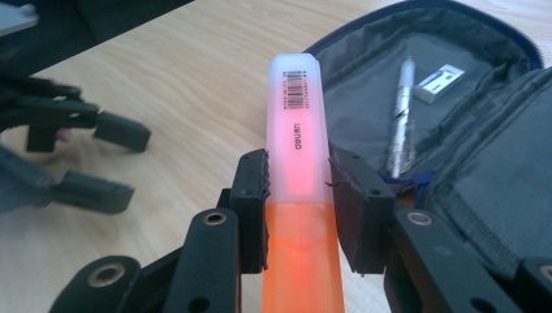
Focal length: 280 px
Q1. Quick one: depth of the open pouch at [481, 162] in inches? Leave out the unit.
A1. 6.0

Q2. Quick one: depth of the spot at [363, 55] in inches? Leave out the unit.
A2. 10.2

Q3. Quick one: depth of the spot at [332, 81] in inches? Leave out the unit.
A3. 9.5

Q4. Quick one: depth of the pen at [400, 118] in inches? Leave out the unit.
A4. 8.4

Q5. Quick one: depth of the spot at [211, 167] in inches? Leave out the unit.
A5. 8.8

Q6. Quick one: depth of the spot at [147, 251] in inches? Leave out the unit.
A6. 7.2

